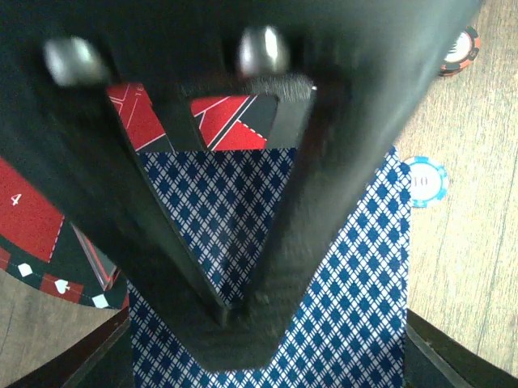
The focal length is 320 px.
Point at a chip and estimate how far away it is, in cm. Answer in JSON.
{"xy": [430, 181], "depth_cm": 24.3}
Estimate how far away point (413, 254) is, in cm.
24.5
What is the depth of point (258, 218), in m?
0.071
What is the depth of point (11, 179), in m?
0.305
